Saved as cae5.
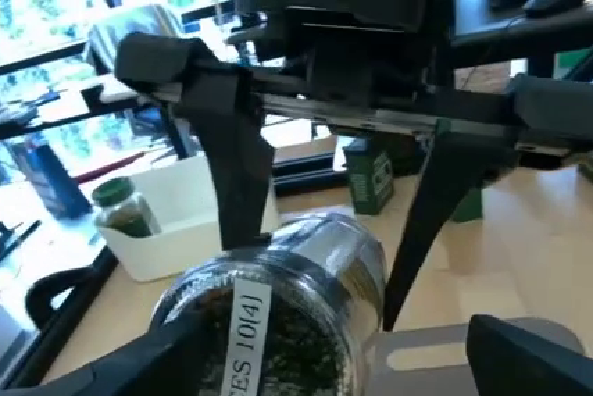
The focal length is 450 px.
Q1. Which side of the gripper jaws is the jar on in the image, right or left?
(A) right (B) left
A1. B

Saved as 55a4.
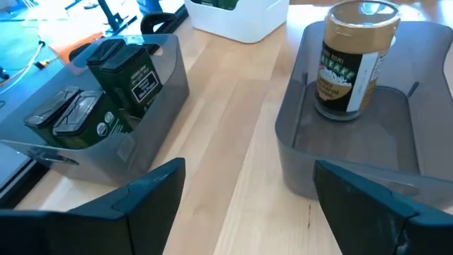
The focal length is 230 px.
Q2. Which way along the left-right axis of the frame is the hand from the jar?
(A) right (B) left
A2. B

